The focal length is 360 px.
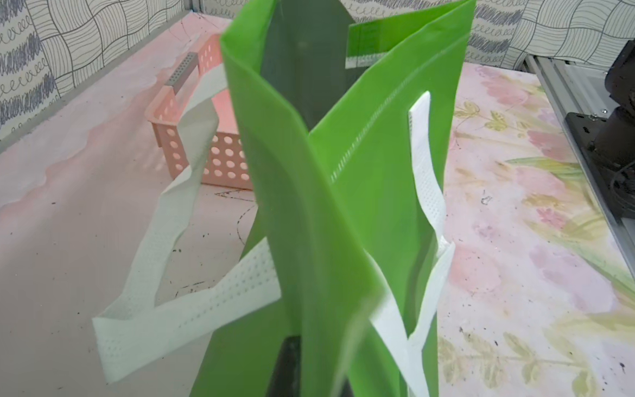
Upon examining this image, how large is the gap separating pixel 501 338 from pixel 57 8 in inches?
25.52

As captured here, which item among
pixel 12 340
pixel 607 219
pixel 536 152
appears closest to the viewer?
pixel 12 340

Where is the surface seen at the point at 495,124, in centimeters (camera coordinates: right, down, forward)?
(26.7, -10.8, 55.3)

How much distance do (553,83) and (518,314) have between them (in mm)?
486

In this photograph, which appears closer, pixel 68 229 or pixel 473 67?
pixel 68 229

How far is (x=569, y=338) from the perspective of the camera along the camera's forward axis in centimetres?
34.2

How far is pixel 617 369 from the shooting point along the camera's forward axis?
328mm

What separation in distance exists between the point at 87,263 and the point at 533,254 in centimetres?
44.0

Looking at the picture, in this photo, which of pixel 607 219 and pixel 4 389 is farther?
pixel 607 219

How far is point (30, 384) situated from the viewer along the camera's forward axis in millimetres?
275

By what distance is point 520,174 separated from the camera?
0.482 m

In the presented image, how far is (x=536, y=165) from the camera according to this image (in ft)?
1.627

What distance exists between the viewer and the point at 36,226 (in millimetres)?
359

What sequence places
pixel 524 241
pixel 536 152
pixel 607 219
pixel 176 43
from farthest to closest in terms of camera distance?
pixel 176 43, pixel 536 152, pixel 607 219, pixel 524 241

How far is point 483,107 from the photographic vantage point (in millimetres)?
581

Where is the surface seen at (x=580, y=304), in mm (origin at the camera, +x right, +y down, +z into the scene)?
(245, 90, 364)

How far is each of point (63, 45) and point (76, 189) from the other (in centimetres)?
25.0

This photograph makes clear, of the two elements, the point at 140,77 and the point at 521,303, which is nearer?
the point at 521,303

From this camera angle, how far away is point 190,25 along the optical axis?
0.689 m

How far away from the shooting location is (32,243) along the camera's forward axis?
34.7 centimetres

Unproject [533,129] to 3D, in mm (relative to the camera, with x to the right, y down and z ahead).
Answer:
(324, -100, 553)

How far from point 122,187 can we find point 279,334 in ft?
0.932

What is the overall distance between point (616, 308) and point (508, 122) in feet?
0.923
